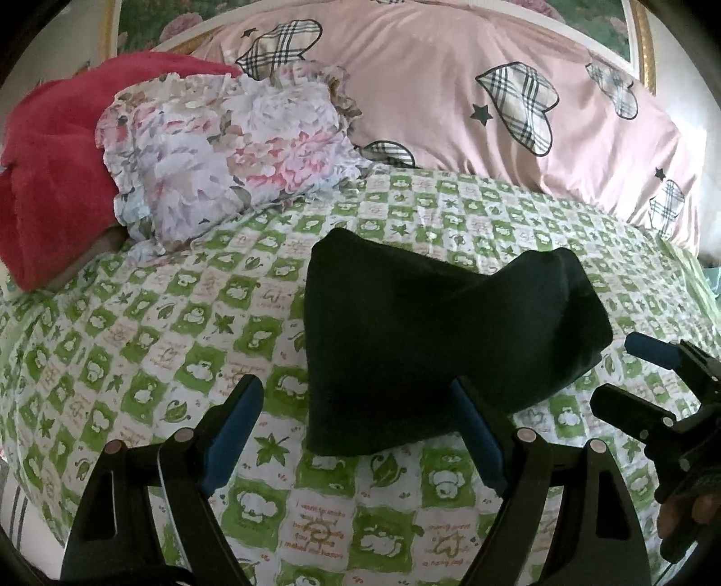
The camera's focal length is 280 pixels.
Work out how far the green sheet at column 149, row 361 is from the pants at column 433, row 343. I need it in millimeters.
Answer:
237 mm
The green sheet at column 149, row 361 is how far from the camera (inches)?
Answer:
7.8 in
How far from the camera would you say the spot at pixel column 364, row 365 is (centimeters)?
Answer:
14.3 cm
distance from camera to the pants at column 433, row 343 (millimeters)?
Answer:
153 mm
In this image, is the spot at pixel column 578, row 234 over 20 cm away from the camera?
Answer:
Yes
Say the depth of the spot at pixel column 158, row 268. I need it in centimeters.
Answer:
29.0 cm
